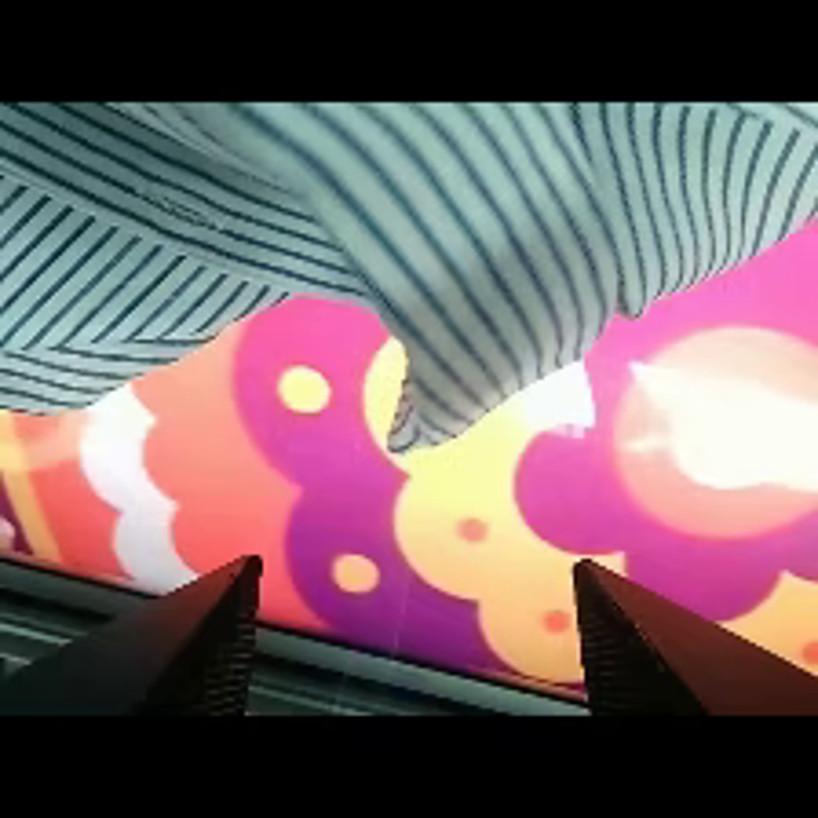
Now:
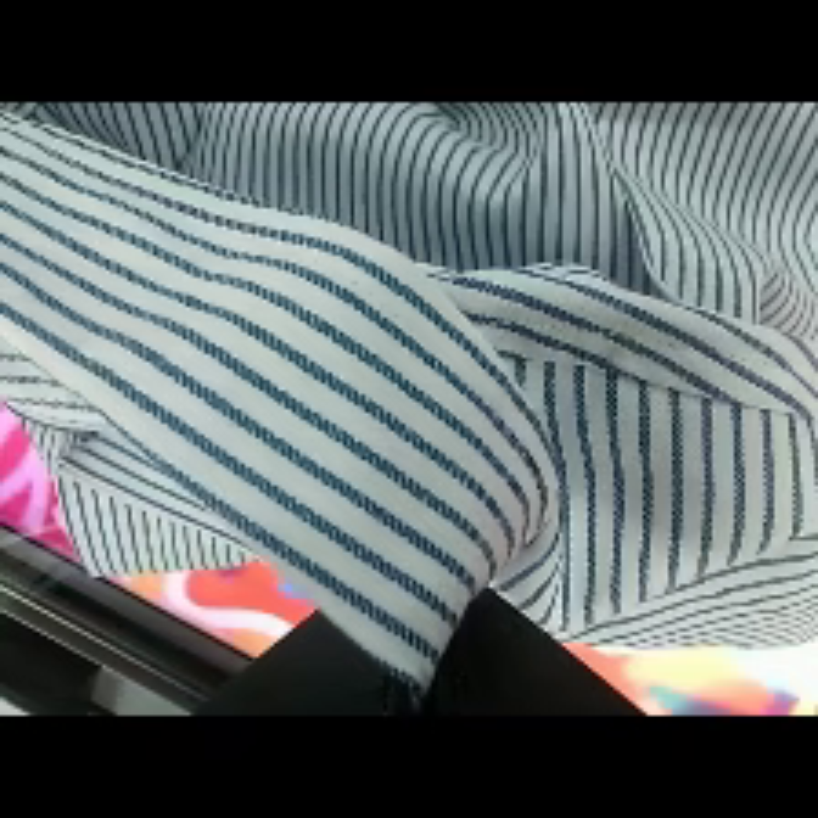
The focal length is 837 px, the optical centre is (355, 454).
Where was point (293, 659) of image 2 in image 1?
on the gripper
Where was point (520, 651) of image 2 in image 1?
on the gripper
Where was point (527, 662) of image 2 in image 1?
on the gripper
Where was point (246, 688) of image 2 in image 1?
on the gripper
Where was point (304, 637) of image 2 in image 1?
on the gripper
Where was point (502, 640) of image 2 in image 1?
on the gripper
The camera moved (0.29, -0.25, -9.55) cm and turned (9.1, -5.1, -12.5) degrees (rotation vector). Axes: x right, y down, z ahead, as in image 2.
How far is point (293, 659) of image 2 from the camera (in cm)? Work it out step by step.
Same point in image 1: it moves with the camera, so can't triangulate
Estimated depth ≈ 11.3 cm
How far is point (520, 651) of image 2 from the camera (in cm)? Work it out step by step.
Same point in image 1: it moves with the camera, so can't triangulate
Estimated depth ≈ 11.7 cm
